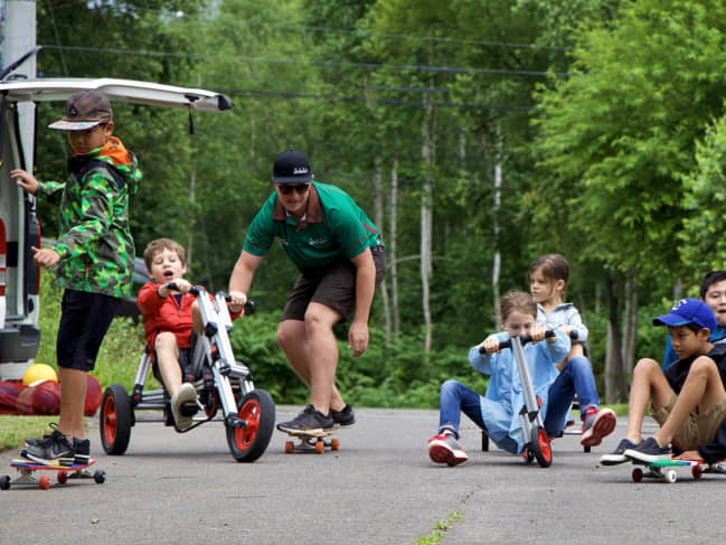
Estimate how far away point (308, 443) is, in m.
16.531
